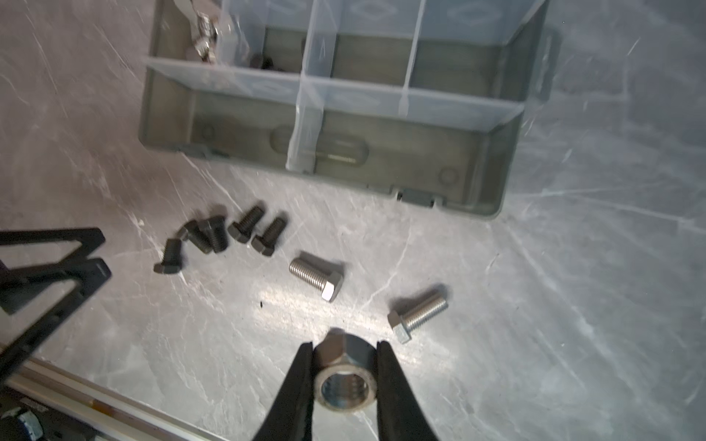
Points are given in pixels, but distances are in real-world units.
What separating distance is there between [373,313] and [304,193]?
0.406 ft

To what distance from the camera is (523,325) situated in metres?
0.205

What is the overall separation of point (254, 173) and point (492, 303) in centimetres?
24.6

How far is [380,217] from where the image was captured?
8.88 inches

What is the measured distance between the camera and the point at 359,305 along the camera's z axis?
232 millimetres

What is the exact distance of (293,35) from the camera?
234 mm

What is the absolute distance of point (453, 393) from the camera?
0.218 m

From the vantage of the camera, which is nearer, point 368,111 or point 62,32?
point 368,111

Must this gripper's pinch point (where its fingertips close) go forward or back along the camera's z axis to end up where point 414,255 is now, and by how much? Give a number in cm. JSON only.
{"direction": "forward", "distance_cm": 12.6}

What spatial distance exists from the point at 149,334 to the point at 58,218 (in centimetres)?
18.4

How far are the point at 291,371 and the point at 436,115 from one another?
183 millimetres

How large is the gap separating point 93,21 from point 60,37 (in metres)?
0.054

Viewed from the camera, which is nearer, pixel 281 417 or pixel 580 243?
pixel 281 417

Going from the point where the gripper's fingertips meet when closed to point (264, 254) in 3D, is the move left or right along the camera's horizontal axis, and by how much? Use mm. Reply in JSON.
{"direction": "left", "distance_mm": 74}

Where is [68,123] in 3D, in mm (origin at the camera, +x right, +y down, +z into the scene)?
(-336, -103, 299)

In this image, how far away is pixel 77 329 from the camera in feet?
1.010

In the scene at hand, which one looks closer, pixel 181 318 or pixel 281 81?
pixel 281 81

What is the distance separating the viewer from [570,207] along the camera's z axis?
0.195 meters

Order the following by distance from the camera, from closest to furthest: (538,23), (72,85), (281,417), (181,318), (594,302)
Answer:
(281,417)
(538,23)
(594,302)
(181,318)
(72,85)

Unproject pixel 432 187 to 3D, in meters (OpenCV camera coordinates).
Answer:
(0.075, -0.021, 0.212)

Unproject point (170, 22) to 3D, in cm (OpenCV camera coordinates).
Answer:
(-15.6, -16.0, 22.0)

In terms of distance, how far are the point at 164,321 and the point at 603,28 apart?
478 mm

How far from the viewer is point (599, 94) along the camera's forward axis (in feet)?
0.619

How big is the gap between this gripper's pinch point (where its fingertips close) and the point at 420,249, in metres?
0.144

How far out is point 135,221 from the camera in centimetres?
28.3

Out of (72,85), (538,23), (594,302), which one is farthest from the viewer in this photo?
(72,85)

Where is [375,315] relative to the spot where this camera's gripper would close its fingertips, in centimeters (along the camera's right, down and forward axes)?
(2.9, 3.8, 13.5)
